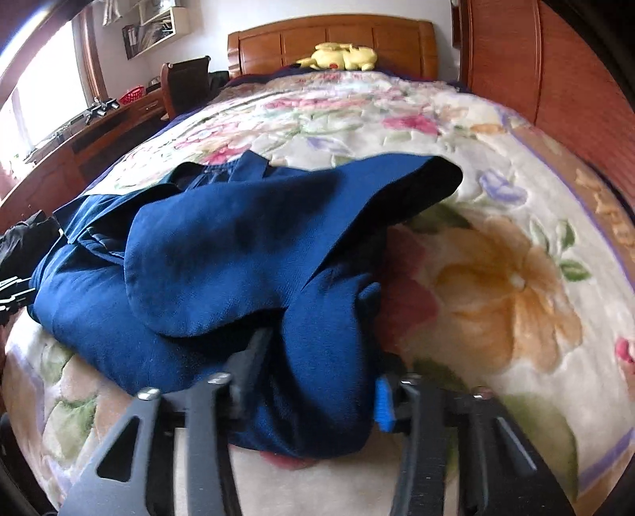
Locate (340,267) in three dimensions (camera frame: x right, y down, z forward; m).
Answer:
(0.011, -0.002, 0.118)

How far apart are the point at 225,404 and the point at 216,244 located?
0.086m

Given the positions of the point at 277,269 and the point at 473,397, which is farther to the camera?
the point at 277,269

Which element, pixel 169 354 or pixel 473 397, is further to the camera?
pixel 169 354

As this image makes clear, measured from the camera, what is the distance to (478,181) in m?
0.262

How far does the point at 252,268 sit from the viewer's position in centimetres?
12.5

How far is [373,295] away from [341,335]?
0.024 meters

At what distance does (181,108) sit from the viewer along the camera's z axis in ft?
3.283

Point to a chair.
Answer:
(187, 79)

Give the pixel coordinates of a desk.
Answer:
[79, 135]

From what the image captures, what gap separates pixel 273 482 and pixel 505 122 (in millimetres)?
736

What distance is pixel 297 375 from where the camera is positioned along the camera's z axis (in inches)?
3.63

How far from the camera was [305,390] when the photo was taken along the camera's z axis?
8.8 cm

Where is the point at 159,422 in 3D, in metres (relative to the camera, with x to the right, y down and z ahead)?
(-0.046, 0.044, 0.053)

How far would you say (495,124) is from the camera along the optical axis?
396mm

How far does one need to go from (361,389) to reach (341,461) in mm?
60

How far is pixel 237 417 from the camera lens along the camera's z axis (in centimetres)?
6.1

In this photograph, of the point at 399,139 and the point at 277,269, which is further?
the point at 399,139

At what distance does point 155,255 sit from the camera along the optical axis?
0.124 metres
